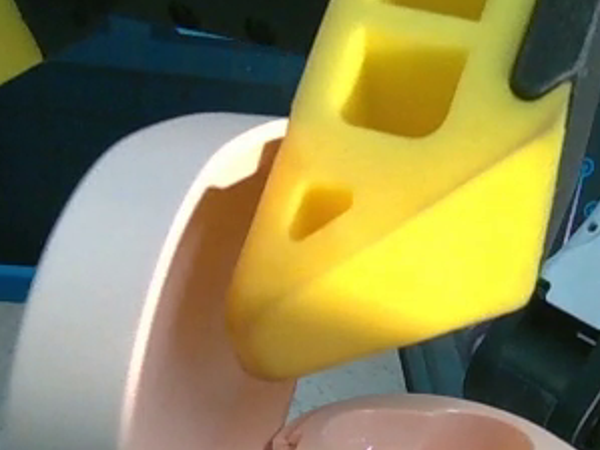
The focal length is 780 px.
(1) Which one is less deep in the scene, the point at [434, 91] or the point at [49, 77]?
Solution: the point at [434, 91]
(2) From where this photo was taken, how far away is the point at [378, 145]? Roughly is fine. Say it as you would aloud.
Solution: seven centimetres
(3) Would the point at [344, 37] be more than 13 centimetres from the camera in this shot?
Solution: no
